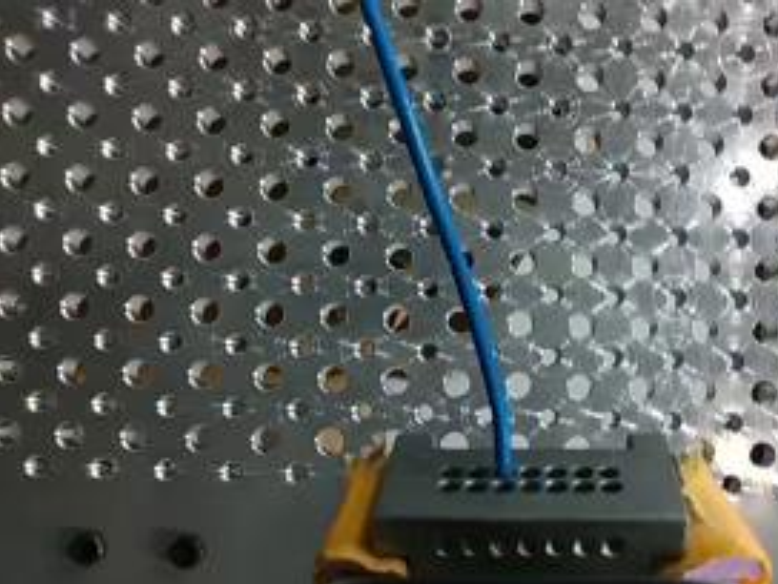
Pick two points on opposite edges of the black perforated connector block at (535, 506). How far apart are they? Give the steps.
Actual size: about 3.8 cm
Endpoints: (378, 506), (682, 506)
Size in pixels = 682 - 378 = 304 px
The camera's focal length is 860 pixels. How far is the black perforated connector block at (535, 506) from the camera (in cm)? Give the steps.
Distance = focal length * actual size / size in pixels = 860 * 3.8 / 304 = 10.8 cm
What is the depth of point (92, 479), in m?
0.271
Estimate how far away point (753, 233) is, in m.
0.282
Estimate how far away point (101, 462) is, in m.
0.271
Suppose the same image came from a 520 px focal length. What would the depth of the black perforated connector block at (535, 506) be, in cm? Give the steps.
Distance = focal length * actual size / size in pixels = 520 * 3.8 / 304 = 6.5 cm
